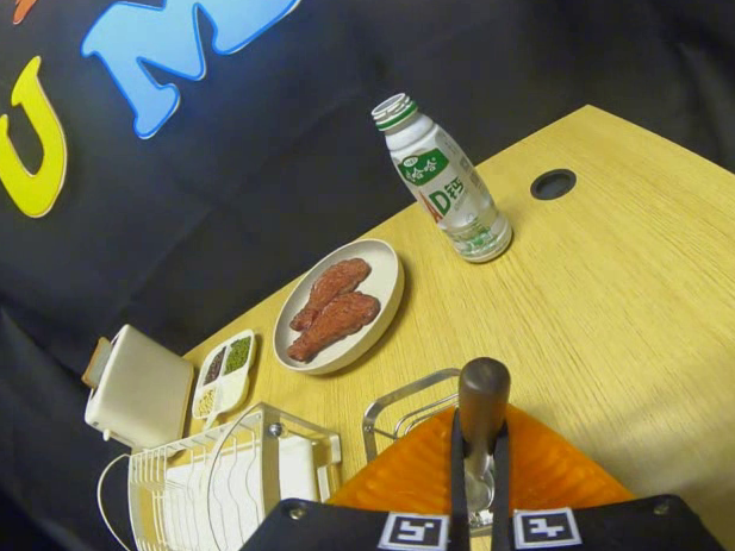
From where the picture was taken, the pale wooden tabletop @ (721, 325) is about 17 cm away.
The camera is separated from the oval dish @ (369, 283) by 48 cm.
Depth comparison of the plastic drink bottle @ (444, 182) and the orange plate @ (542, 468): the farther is the plastic drink bottle.
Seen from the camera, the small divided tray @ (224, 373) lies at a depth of 57 cm.
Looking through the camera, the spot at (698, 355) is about 17 cm away.
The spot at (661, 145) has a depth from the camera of 31 cm.
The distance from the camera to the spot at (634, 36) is 39 cm.
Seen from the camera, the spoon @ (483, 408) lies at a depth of 10 cm.
